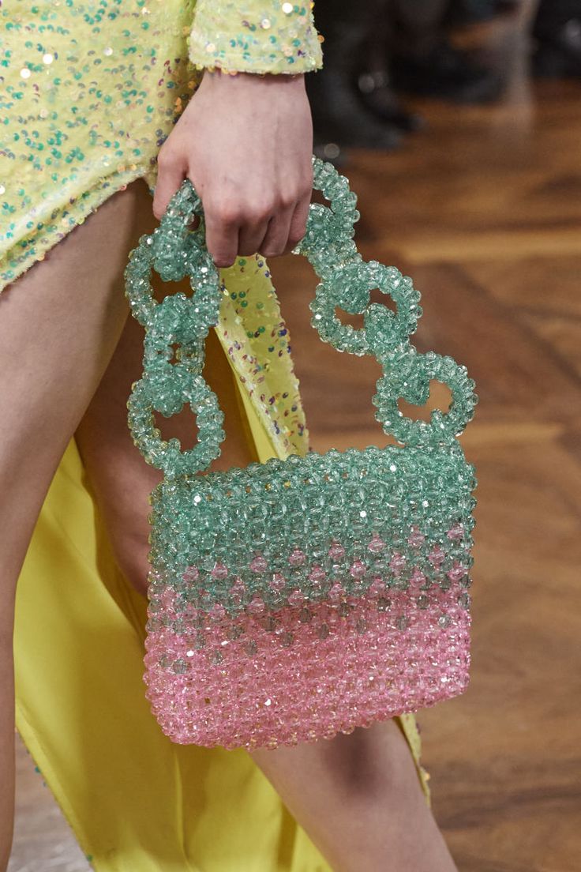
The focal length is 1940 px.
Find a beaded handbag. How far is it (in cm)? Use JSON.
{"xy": [300, 529], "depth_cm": 116.6}
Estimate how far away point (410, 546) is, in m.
1.189
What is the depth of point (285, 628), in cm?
120.2
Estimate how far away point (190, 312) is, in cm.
113.1
